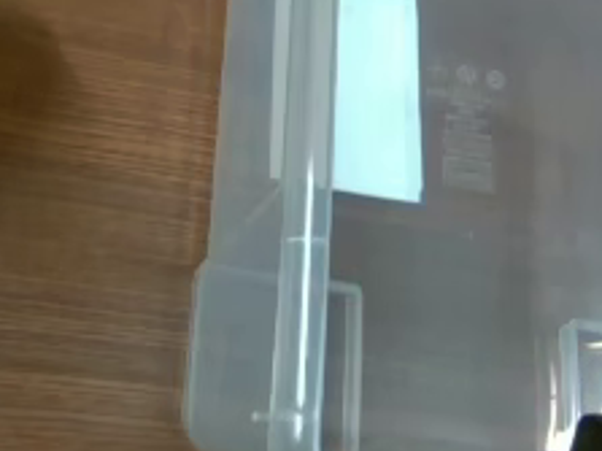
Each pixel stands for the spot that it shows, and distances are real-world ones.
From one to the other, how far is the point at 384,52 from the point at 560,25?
0.339ft

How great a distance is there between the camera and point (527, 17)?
448mm

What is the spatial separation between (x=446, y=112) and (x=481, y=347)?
10.5 cm

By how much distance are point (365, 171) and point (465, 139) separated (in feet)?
0.183

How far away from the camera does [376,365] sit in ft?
1.221

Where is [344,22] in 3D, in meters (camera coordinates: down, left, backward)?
(-0.093, -0.018, -0.403)

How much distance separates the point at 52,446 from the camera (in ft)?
1.020

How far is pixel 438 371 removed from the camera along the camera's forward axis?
0.383 m

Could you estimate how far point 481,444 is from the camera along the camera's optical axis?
1.262ft

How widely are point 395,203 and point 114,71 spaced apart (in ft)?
0.439

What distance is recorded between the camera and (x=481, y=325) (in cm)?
39.7

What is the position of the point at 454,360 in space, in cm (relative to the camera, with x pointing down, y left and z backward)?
(5.5, -6.2, -38.8)

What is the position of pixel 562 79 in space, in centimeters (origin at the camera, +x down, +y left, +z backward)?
(-7.2, -12.4, -44.8)

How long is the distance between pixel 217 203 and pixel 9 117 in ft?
0.293

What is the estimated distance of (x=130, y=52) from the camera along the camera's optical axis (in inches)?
14.06

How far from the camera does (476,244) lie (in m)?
0.406

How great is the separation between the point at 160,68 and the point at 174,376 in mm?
126

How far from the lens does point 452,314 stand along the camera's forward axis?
0.393m
